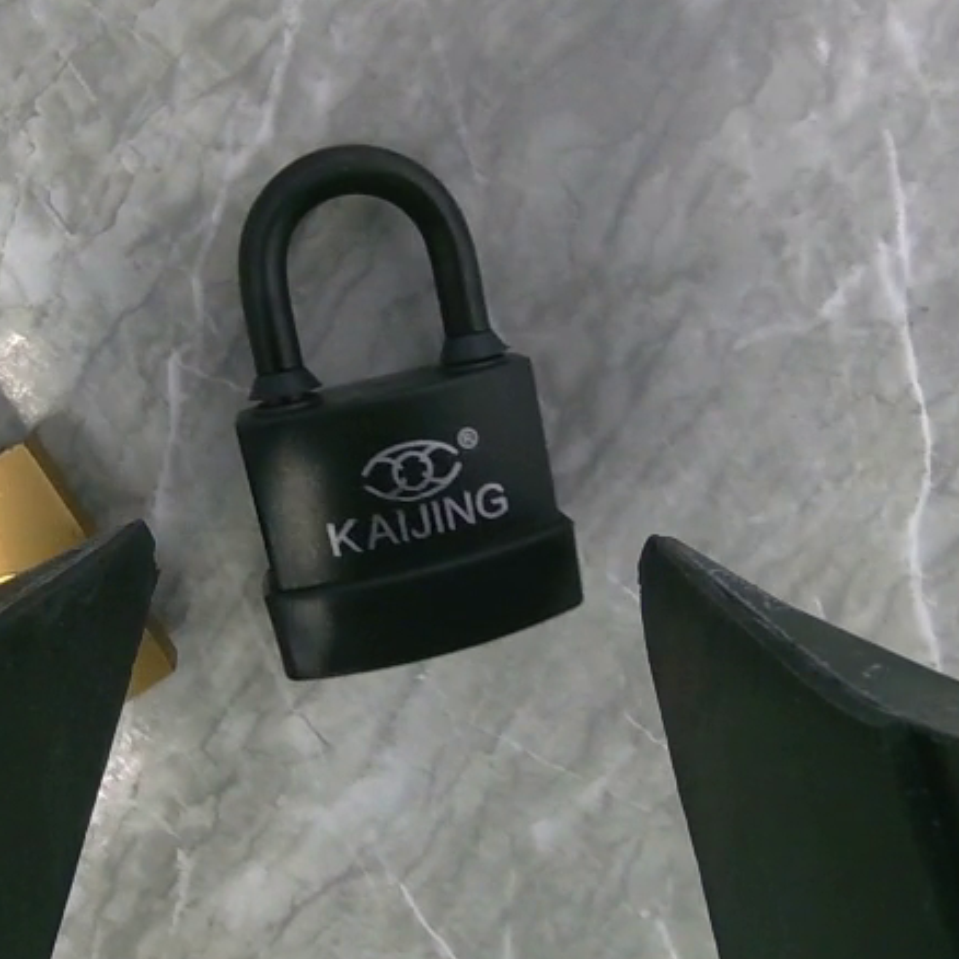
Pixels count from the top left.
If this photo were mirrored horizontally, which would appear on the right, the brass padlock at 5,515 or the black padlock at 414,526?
the brass padlock

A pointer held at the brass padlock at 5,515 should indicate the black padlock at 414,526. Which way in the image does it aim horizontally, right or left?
right

